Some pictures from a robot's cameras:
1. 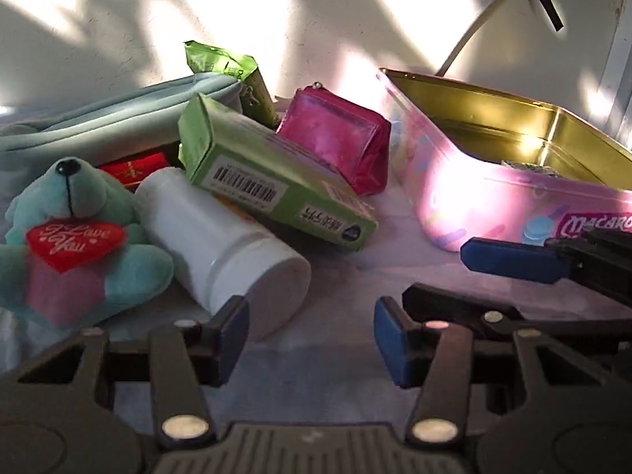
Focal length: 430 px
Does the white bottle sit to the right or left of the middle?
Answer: left
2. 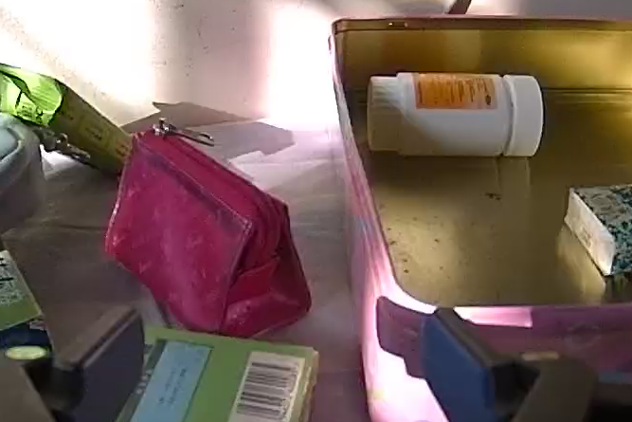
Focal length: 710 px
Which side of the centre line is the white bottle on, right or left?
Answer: right
